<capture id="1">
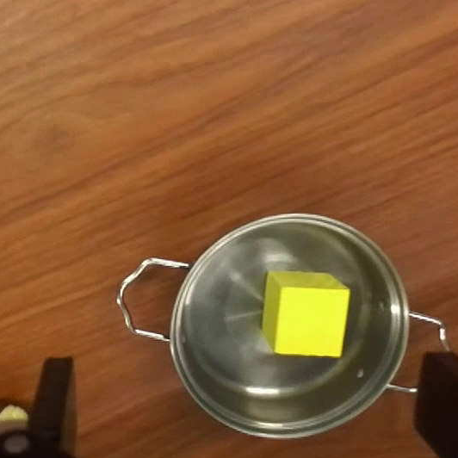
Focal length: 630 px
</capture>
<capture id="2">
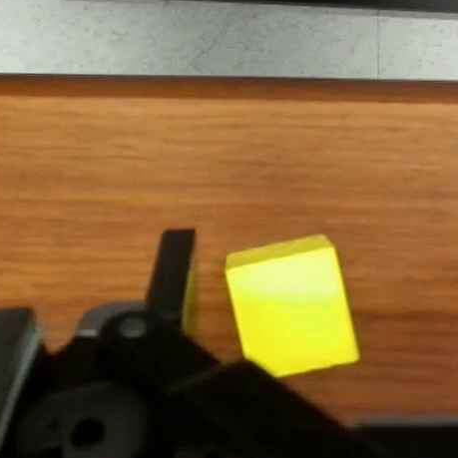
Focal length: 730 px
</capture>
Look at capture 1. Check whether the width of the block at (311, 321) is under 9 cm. Yes
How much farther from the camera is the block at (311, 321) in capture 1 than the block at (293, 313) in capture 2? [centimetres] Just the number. 6.9
